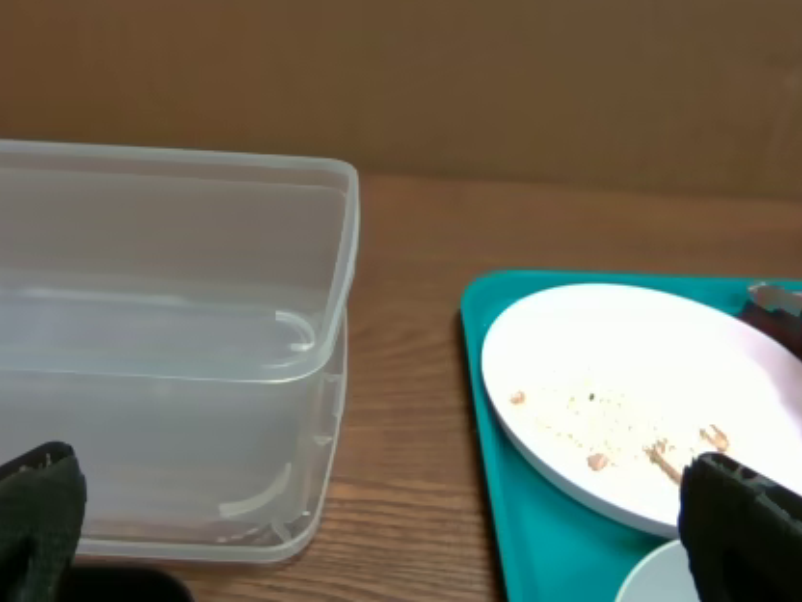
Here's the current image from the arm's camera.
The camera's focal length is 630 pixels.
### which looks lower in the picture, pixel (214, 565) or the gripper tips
pixel (214, 565)

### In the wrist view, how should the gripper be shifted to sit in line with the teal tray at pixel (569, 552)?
79 millimetres to the right; 160 millimetres down

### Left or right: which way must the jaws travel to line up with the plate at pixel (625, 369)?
right

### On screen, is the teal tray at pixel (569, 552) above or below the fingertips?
below

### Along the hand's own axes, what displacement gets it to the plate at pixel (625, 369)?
140 millimetres to the right; 148 millimetres down; 229 millimetres forward

